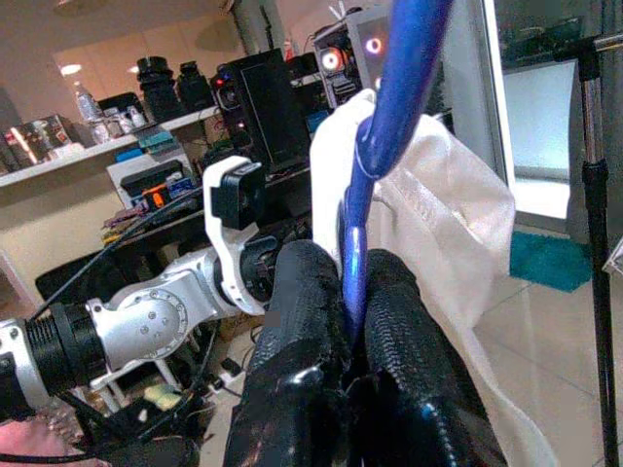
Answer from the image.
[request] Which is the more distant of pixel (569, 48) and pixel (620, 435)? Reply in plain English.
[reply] Pixel (620, 435) sits farther back.
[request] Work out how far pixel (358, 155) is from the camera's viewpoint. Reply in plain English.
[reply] The camera is 7.2 cm from pixel (358, 155).
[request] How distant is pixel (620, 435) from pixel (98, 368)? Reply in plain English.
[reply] Straight line: 112.0 cm.
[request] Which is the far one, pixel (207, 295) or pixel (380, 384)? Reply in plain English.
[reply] My answer is pixel (207, 295).
